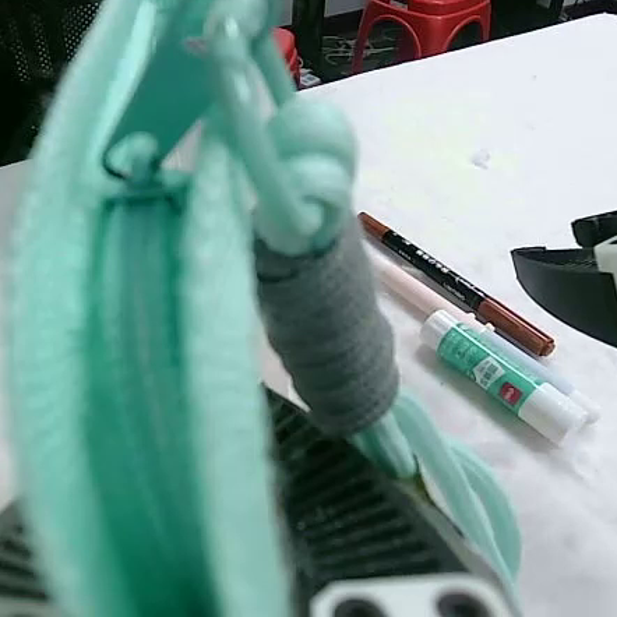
estimated 3D distance, the white-green glue stick near <553, 415> to the brown pen near <461, 289>: 0.10 meters
the white-green glue stick near <553, 415> width: 0.02 meters
